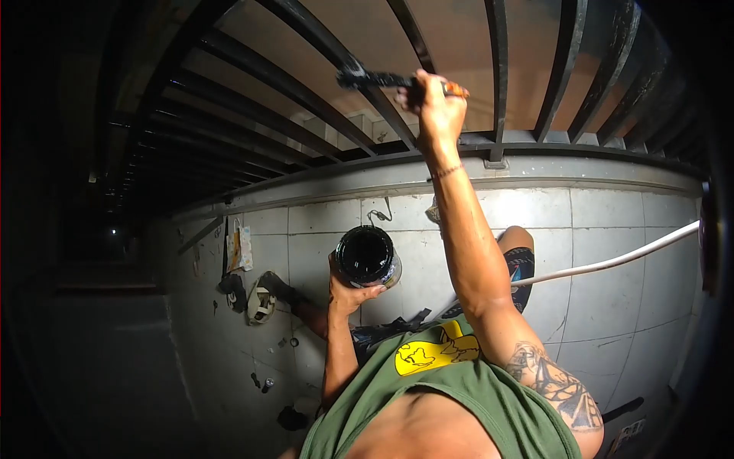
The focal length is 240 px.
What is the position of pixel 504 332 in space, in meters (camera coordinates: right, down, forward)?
(0.167, 0.110, 0.215)

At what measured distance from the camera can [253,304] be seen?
1.053m

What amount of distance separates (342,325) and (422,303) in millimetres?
475

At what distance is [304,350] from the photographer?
3.550ft

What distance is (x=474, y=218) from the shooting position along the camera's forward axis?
0.859ft

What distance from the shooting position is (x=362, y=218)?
928mm

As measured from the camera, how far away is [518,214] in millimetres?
642

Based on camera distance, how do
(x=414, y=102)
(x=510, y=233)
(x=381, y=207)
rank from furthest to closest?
(x=381, y=207)
(x=510, y=233)
(x=414, y=102)

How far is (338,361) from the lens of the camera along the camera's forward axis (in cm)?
39.2

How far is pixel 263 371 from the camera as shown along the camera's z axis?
1.260m

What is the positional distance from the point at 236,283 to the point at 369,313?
905 mm

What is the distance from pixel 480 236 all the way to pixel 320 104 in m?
0.348

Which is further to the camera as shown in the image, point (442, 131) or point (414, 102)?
point (414, 102)

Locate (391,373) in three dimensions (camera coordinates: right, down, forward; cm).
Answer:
(4.7, 19.7, 29.6)

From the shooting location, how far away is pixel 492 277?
266mm

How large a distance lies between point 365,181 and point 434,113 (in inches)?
21.96

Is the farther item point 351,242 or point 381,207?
point 381,207

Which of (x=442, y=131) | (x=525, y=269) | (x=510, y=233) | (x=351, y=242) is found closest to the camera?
(x=442, y=131)

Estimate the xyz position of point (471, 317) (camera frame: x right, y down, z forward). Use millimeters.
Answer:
(162, 115, 293)

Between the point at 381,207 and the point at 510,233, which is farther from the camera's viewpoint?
the point at 381,207

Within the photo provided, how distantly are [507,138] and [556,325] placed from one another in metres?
0.654

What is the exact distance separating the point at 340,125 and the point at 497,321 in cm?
44.9

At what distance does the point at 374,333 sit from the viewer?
648 millimetres
